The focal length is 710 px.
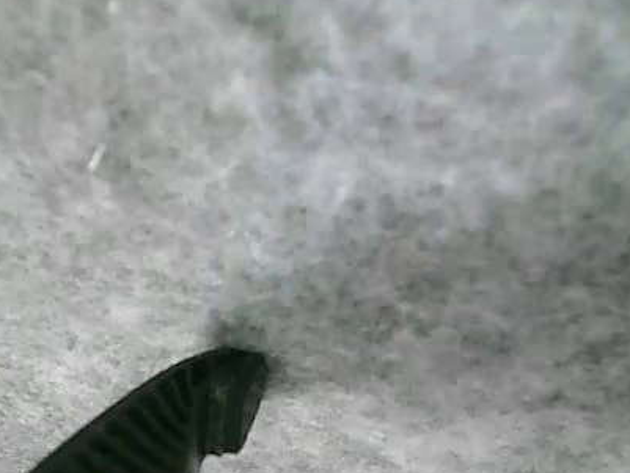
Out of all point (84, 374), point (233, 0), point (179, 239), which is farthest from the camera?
point (84, 374)

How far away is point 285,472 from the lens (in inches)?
5.46

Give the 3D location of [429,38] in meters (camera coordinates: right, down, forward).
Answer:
(0.011, -0.019, 0.068)

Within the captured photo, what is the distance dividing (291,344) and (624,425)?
0.050m

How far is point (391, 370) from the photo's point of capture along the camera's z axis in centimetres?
10.8

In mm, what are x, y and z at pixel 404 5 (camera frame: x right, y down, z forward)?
(8, -21, 66)

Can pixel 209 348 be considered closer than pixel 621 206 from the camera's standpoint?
No

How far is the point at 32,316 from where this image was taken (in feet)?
0.382

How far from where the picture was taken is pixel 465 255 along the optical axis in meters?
0.088

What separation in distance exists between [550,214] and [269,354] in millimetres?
51

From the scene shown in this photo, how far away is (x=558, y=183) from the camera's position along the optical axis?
3.06 inches

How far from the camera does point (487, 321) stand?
9.6cm

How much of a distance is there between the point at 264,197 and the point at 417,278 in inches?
0.89

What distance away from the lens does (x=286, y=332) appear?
106mm

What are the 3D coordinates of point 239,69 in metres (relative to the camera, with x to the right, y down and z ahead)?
(-0.008, -0.017, 0.074)

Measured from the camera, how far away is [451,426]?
0.116 metres

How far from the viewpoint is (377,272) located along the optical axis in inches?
3.67

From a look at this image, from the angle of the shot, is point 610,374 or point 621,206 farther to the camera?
point 610,374

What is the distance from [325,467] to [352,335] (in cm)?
4.2

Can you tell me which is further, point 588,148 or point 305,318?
point 305,318

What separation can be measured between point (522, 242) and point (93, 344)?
7.3 centimetres

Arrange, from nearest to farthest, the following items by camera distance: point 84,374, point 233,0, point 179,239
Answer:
point 233,0
point 179,239
point 84,374

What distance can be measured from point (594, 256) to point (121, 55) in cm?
5.8
